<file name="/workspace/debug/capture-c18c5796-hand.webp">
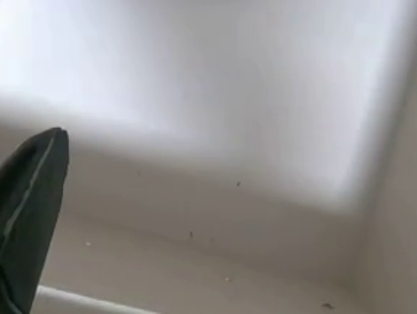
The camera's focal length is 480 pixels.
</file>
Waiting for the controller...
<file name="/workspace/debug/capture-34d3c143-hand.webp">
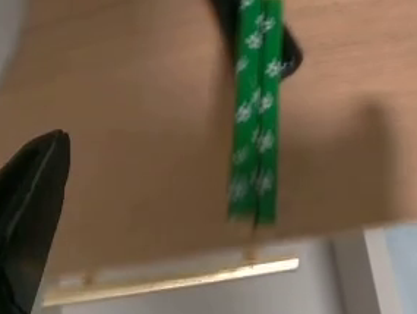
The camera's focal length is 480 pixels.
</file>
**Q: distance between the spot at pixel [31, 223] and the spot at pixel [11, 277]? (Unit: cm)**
1.3

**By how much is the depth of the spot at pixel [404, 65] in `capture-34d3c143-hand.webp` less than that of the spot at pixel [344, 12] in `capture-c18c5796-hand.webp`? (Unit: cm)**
18.8

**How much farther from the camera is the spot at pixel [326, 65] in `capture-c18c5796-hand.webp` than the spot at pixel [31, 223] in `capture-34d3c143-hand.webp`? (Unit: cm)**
25.8

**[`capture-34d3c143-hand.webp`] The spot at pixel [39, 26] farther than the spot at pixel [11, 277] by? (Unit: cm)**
8.1

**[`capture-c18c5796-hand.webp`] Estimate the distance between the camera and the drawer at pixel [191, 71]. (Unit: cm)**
35.7

